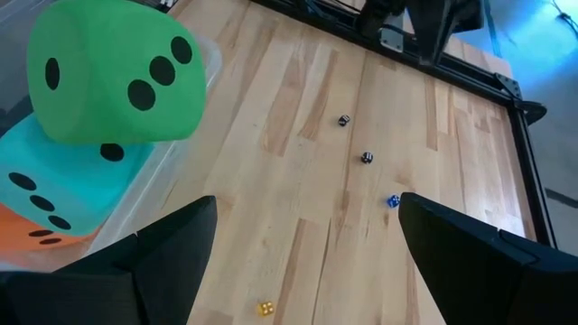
[request] In the picture, if the bright green die near (117, 84) slid a little to the left, would the sideways gap between the bright green die near (117, 84) and the small yellow die near (265, 310) widen?
[reply] yes
[request] After trading the spots of the small yellow die near (265, 310) and the bright green die near (117, 84), which way would the bright green die near (117, 84) have moved in the picture, right or left?
[reply] right
[request] A robot reported the small yellow die near (265, 310) as the less distant object compared with the bright green die near (117, 84). Was that report accurate?
[reply] no
